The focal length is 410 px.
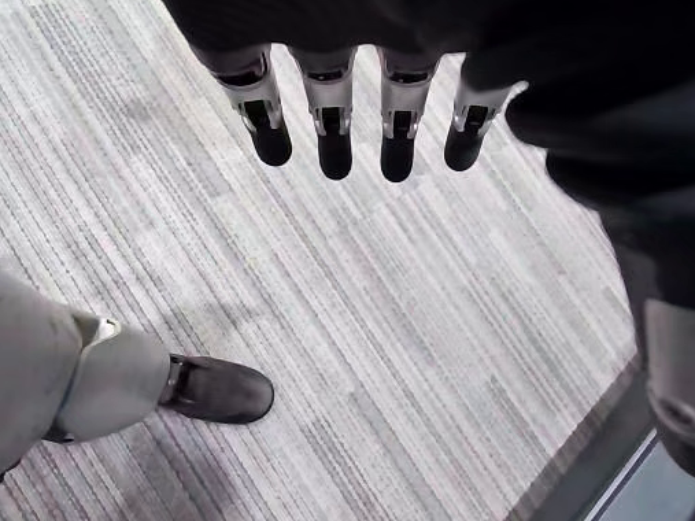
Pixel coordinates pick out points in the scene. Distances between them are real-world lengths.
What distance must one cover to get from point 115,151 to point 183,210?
0.358 ft

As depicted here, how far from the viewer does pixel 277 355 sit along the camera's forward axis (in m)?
0.52

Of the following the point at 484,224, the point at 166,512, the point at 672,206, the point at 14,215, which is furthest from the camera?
the point at 484,224

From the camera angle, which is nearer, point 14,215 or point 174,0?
point 174,0

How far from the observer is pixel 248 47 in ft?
0.30

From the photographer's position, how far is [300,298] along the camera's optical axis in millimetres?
547

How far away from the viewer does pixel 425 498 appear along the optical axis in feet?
1.65

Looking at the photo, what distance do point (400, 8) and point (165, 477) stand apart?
0.51 meters

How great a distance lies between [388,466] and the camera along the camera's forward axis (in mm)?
504

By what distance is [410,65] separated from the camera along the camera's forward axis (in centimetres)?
12.4

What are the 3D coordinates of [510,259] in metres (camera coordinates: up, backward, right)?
(0.001, -0.645, 0.260)

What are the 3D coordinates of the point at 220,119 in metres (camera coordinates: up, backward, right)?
(0.192, -0.597, -0.172)

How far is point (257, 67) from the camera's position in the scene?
4.34 inches

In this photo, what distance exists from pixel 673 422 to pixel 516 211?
64.2cm

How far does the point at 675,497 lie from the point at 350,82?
1.904ft

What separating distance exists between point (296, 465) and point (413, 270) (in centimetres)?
29.1

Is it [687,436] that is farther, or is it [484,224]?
[484,224]

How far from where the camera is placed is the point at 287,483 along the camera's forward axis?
476 millimetres

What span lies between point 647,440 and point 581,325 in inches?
8.48

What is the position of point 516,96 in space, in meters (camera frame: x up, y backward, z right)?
(0.028, -0.071, 0.029)

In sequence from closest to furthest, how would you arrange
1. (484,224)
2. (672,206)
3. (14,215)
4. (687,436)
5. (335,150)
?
(672,206) < (687,436) < (335,150) < (14,215) < (484,224)

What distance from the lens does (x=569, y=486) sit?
0.51 metres

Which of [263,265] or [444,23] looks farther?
[263,265]
